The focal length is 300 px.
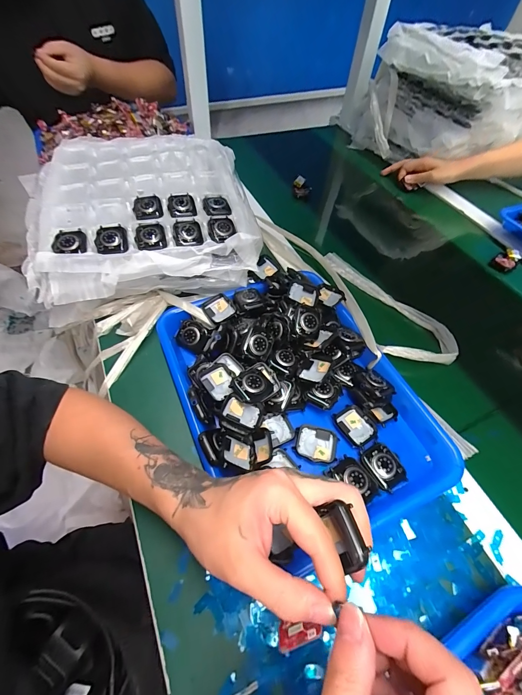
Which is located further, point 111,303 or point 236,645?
point 111,303

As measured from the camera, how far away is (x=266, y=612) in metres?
0.27

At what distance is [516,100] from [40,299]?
882 millimetres

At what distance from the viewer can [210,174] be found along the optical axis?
0.49 metres

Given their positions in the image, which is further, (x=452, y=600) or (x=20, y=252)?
(x=20, y=252)

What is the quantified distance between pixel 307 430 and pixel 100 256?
12.99 inches

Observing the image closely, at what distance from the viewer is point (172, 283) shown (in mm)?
428

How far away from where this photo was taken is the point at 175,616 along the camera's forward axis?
263 mm

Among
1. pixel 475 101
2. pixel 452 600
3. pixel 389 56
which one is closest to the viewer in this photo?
pixel 452 600

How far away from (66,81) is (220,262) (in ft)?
2.32

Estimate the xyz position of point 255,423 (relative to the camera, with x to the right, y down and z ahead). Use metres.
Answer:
(-0.006, 0.081, 0.328)

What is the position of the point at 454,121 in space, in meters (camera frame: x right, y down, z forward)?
(0.396, -0.463, 0.624)

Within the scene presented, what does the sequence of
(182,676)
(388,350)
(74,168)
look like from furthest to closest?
1. (74,168)
2. (388,350)
3. (182,676)

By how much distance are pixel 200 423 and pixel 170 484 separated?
91mm

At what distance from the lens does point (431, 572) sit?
0.29 m

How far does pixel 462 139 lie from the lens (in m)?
0.61

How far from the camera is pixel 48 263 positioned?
0.37 meters

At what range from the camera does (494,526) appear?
308 millimetres

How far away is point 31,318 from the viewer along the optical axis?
1317 millimetres

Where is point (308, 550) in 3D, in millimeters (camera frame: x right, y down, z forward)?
(28, 119, 178)

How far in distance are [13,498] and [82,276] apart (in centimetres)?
25.2

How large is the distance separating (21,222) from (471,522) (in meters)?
1.68
